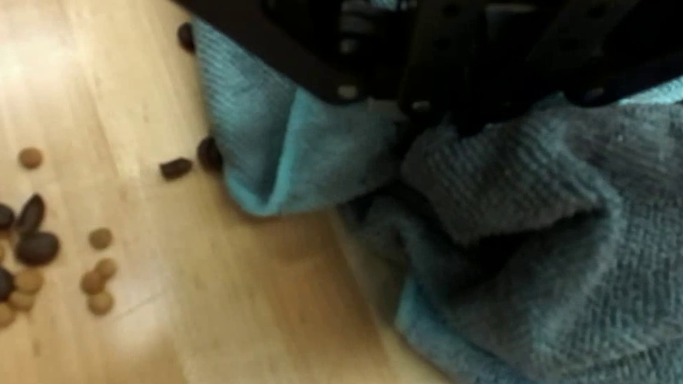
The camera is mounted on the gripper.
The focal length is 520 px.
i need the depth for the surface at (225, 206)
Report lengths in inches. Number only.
7.7
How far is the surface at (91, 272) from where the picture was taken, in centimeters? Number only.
17.6
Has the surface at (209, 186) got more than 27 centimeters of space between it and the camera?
no
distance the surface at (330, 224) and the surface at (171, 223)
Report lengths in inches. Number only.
2.4
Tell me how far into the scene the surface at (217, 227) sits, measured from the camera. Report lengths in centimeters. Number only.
19.3
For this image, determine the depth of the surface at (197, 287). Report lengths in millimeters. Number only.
183
